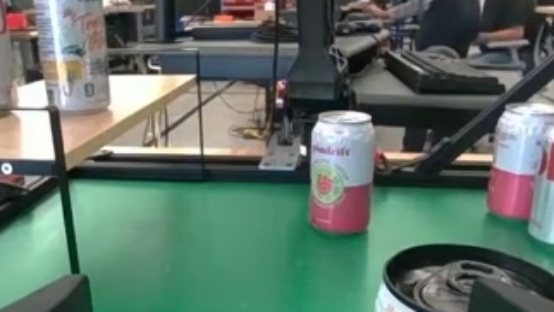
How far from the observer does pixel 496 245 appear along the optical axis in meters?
0.563

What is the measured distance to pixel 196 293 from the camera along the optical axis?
0.468 metres

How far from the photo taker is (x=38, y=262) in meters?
0.513

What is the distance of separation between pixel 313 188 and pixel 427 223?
0.132 m

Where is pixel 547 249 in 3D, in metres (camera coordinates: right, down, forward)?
(0.262, 0.091, 0.555)

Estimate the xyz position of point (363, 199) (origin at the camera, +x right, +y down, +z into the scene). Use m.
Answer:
(0.088, 0.045, 0.582)

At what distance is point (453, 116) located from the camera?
35.66 inches

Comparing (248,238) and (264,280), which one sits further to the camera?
(248,238)

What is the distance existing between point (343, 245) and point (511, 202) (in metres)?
0.193

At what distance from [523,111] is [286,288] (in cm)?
31.2

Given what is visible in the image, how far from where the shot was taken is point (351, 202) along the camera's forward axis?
576 mm

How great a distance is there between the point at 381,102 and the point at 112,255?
0.553 m

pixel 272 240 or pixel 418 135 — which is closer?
pixel 272 240

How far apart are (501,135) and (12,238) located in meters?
0.527

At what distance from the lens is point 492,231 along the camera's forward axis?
0.595m

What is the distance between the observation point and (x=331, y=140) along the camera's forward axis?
1.842 feet

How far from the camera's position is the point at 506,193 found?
61.0 cm

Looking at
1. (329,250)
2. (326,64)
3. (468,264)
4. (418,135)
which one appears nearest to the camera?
(468,264)

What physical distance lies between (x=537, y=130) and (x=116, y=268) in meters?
0.437

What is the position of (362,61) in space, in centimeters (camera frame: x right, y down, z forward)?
(17.5, -19.5, 120.1)

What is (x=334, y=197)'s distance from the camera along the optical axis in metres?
0.575

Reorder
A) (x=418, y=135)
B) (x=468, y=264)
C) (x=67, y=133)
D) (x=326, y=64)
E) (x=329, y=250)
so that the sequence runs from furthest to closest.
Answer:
(x=418, y=135), (x=326, y=64), (x=329, y=250), (x=67, y=133), (x=468, y=264)
